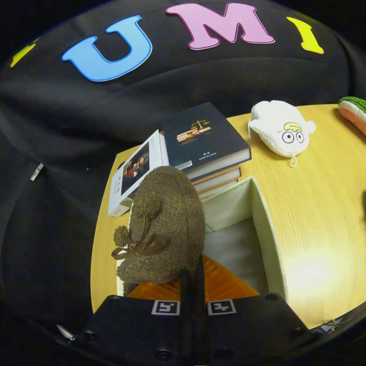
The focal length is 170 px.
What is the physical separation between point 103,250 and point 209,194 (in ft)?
1.335

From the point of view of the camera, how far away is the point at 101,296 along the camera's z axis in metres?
0.372

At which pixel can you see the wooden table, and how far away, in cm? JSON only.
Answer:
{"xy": [322, 203], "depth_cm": 28.0}

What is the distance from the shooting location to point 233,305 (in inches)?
2.21

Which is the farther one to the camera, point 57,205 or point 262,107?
point 57,205

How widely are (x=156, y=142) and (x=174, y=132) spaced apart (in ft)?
0.186

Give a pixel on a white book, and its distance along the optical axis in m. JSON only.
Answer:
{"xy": [133, 173], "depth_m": 0.463}

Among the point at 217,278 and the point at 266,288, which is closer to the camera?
the point at 217,278

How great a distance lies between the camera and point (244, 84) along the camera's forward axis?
0.523 m

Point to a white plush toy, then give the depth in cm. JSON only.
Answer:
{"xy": [282, 129], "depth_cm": 33.0}

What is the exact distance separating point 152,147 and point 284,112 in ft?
1.221

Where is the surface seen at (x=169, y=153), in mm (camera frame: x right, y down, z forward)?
(-32, -80, 383)

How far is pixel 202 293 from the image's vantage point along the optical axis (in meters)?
0.076

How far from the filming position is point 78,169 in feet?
2.666

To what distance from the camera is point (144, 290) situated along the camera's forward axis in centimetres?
8.1

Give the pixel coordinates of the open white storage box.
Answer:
[268,229]

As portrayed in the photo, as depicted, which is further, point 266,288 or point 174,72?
point 174,72

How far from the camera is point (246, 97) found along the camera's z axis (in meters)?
0.575

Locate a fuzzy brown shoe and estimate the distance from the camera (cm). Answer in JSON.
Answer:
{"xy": [163, 224], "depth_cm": 12.9}

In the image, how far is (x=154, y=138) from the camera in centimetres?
46.5

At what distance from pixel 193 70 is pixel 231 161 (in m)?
0.455

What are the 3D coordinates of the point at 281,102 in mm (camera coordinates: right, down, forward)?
(276, -271, 363)
